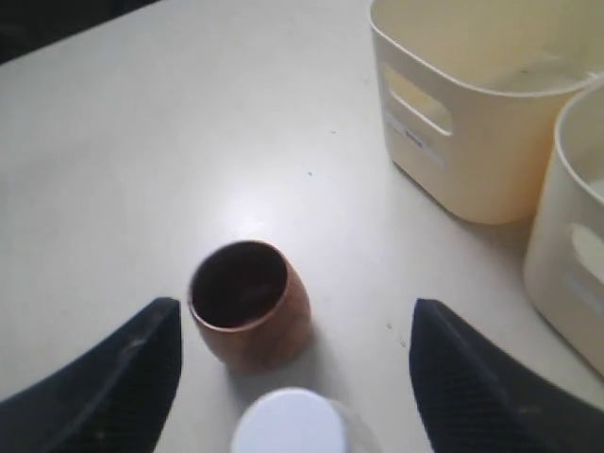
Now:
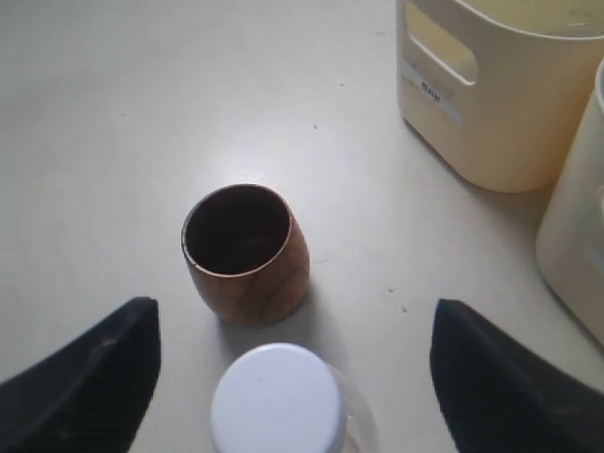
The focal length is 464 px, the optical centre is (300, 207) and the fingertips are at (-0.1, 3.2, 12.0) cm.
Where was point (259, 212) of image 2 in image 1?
[258, 267]
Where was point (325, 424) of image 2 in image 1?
out of view
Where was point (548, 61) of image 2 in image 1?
[512, 115]
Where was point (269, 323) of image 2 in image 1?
[274, 368]
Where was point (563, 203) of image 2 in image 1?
[542, 238]
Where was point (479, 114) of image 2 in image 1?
[459, 159]
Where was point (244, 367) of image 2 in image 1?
[258, 415]
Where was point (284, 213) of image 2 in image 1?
[282, 266]
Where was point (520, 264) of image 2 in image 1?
[510, 292]
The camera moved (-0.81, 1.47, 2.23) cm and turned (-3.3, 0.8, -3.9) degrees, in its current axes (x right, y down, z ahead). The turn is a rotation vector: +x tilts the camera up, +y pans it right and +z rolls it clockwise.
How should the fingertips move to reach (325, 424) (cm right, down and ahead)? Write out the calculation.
Match in image 1: out of view, so can't triangulate
Estimated depth ≈ 12.9 cm
Right of the camera = (x - centre x) × depth / focal length = (325 - 300) × 12.9 / 464 = 0.7 cm
Down from the camera = (y - centre y) × depth / focal length = (424 - 207) × 12.9 / 464 = 6.0 cm
Offset = (right, down, depth) - fingertips = (0.7, 6.0, 12.9) - (-0.1, 3.2, 12.0) = (0.8, 2.8, 0.9) cm
Between the fingers? no
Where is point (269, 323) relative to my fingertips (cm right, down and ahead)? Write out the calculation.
Match in image 1: (274, 368)
Lens distortion: small, but the parallax is too slight for a reliable depth
Estimated depth ≈ 28.9 cm
Right of the camera = (x - centre x) × depth / focal length = (269 - 300) × 28.9 / 464 = -1.9 cm
Down from the camera = (y - centre y) × depth / focal length = (323 - 207) × 28.9 / 464 = 7.2 cm
Offset = (right, down, depth) - fingertips = (-1.9, 7.2, 28.9) - (-0.1, 3.2, 12.0) = (-1.8, 4.0, 16.9) cm
Between the fingers? no
